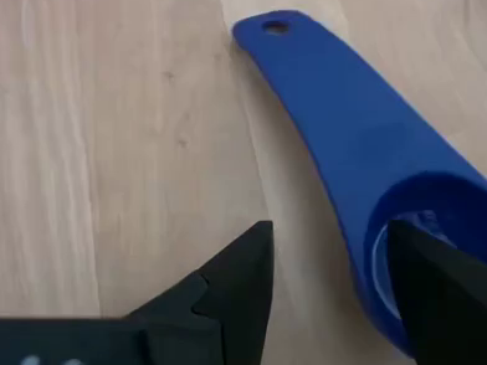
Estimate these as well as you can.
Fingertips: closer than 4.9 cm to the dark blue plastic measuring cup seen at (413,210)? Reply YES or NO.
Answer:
YES
